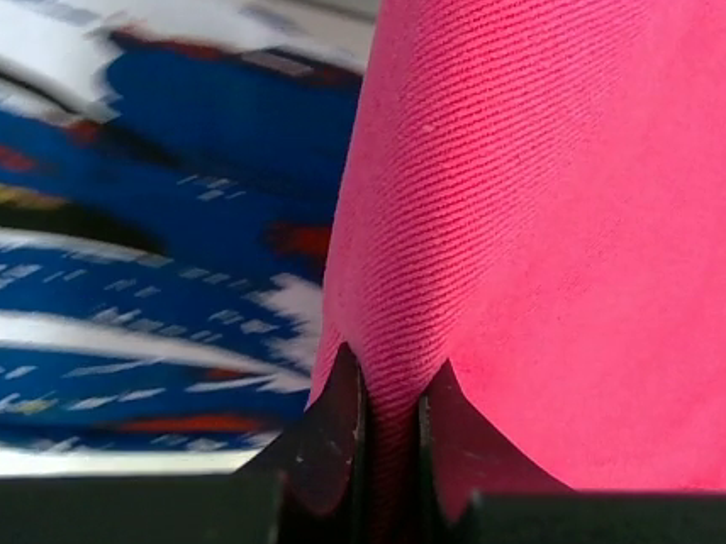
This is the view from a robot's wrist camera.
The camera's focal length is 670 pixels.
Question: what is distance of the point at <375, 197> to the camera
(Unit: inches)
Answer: Roughly 4.8 inches.

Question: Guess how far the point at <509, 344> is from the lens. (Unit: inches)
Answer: Maybe 7.4 inches.

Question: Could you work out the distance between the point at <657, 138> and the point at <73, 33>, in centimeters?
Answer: Roughly 23.3 centimeters.

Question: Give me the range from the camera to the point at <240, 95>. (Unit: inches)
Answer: Estimated at 12.1 inches.

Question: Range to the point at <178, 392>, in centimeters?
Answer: 28.9 centimeters.

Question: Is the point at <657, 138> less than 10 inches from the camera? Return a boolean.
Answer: true

